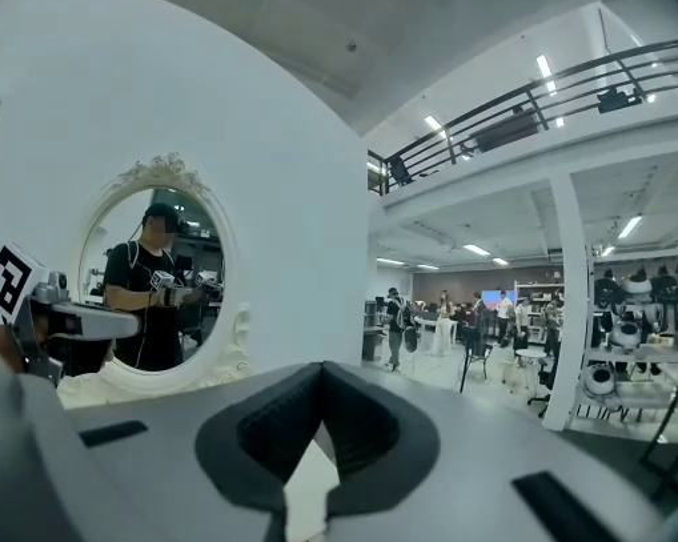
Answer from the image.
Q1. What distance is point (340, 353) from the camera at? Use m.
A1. 0.819 m

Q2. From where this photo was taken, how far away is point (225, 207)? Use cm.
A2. 54.7 cm

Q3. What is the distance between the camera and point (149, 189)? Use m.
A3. 0.426 m

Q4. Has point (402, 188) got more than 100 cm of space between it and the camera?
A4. yes

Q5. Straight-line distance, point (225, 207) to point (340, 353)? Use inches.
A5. 27.8 in

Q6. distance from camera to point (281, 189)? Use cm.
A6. 67.3 cm

